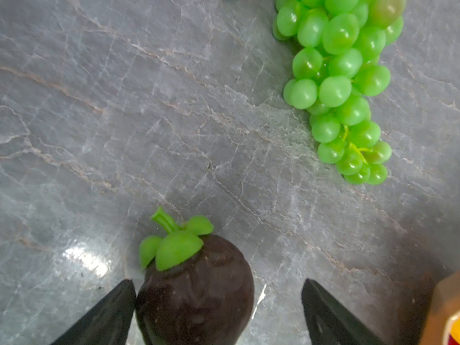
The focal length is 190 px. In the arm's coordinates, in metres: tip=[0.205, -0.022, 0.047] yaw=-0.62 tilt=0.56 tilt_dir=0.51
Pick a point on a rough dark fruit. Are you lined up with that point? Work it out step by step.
Rough dark fruit: at (195, 300)
Where the gripper would land: (218, 290)
Offset right in the image ≈ -0.013 m
Offset up in the image ≈ 0.002 m
Image right, in the arm's axes = (cos(yaw), sin(yaw)) = (cos(-0.62), sin(-0.62)) = (0.814, -0.581)
Image up, in the arm's axes = (-sin(yaw), cos(yaw)) = (0.581, 0.814)
Move = offset right × image right + offset up × image up = -0.013 × (0.814, -0.581) + 0.002 × (0.581, 0.814) = (-0.009, 0.009) m
Target = tip + move = (0.205, -0.022) + (-0.009, 0.009) = (0.196, -0.013) m
Distance to move = √((-0.009)² + 0.009²) = 0.013 m
Lined up (within 0.02 m)? 0.013 < 0.02, so yes
